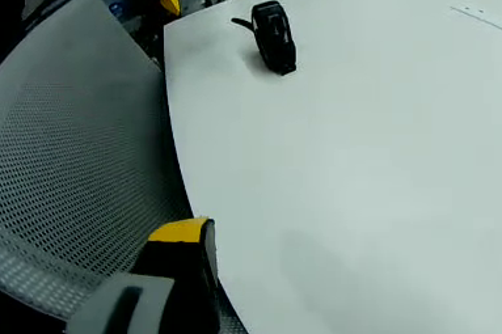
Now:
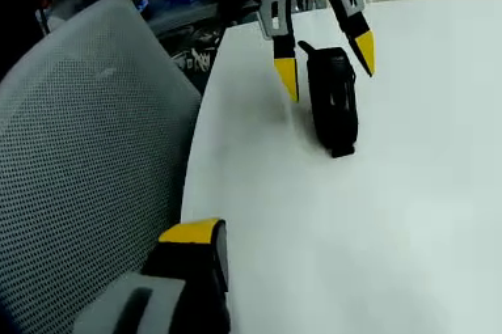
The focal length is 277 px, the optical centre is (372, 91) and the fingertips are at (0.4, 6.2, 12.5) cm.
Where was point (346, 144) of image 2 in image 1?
[290, 64]
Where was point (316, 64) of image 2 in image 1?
[258, 13]
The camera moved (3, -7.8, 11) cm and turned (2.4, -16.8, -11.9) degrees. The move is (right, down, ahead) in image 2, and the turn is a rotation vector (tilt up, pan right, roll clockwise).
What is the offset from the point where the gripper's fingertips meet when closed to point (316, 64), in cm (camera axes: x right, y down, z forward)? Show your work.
Same point in image 1: (258, 13)
Lens distortion: too large to triangulate
Depth ≈ 26.6 cm
Right of the camera = (x - centre x) · depth / focal length = (316 - 372) · 26.6 / 277 = -5.4 cm
Down from the camera = (y - centre y) · depth / focal length = (64 - 91) · 26.6 / 277 = -2.6 cm
From the fingertips = (right, down, depth) - fingertips = (-5.4, -2.6, 26.6) - (0.4, 6.2, 12.5) = (-5.8, -8.8, 14.1) cm
Between the fingers? no
